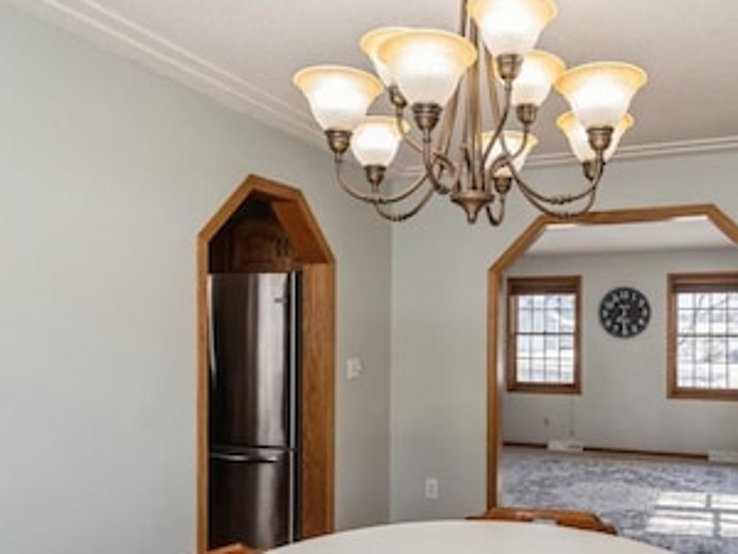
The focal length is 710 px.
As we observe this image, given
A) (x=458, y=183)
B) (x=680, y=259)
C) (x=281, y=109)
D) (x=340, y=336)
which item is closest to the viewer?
(x=458, y=183)

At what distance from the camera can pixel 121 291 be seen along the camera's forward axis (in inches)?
108

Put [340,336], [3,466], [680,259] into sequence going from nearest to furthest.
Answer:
[3,466] → [340,336] → [680,259]

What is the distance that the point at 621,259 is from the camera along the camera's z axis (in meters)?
7.87

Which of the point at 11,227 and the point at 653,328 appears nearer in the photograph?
the point at 11,227

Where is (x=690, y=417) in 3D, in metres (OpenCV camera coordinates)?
(3.57, 1.55, 7.34)

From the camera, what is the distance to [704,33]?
7.57 feet

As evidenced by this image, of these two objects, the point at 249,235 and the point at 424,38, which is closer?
the point at 424,38

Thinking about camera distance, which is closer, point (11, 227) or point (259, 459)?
point (11, 227)

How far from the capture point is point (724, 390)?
721cm

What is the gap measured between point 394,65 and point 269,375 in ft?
8.64

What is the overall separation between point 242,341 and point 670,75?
8.13ft

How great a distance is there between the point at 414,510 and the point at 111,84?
9.39ft

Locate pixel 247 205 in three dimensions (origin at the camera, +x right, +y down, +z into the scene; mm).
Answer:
(-644, -380, 4189)

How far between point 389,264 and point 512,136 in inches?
104

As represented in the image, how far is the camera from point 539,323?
8.38 meters

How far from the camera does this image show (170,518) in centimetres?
287

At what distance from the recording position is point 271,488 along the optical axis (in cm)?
380

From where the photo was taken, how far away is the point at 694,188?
3683mm

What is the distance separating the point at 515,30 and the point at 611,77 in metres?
0.27

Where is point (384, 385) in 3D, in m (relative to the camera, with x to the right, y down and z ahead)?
(0.12, 0.68, 4.41)

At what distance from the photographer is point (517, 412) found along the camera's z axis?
8.38m

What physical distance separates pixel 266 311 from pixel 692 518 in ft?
11.3
